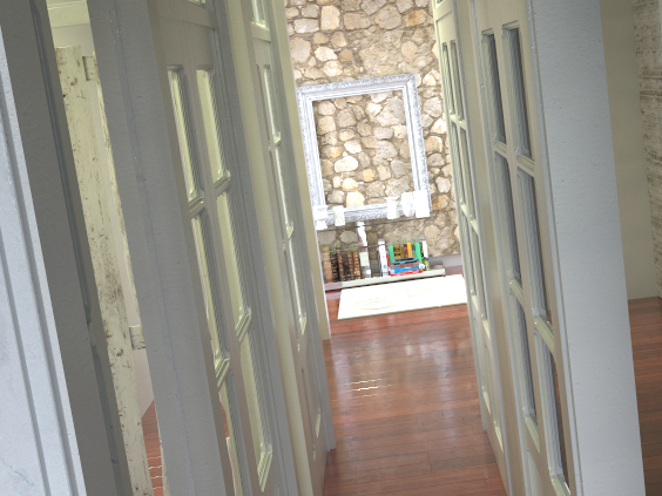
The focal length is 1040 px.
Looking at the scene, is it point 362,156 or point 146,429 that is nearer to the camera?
point 146,429

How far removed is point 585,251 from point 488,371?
255cm

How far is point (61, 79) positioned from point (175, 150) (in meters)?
1.77

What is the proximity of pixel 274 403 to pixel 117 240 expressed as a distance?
3140 mm

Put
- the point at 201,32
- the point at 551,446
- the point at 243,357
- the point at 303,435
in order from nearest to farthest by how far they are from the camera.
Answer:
the point at 551,446
the point at 201,32
the point at 243,357
the point at 303,435

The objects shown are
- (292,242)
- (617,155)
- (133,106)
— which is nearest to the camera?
(133,106)

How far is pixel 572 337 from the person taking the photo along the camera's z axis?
2.21m

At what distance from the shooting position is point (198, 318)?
2.24 m

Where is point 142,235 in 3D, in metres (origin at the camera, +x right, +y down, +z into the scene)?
(-0.39, -0.03, 2.20)

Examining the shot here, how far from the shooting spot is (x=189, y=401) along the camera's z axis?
7.43ft

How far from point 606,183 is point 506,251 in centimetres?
113

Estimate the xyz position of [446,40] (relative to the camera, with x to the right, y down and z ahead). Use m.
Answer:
(0.51, -0.92, 4.56)

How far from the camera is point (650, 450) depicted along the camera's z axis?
474 centimetres

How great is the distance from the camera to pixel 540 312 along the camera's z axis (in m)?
2.77

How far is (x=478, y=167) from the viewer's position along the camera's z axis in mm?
3800

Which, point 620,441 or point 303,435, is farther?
point 303,435

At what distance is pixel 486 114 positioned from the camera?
10.8 ft

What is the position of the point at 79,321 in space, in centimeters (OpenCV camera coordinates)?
(-26, 8, 111)

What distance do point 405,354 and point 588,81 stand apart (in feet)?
16.1

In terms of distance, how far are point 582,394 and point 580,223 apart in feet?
1.24

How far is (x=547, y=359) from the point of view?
280 cm

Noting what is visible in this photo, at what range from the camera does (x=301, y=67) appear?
365 inches
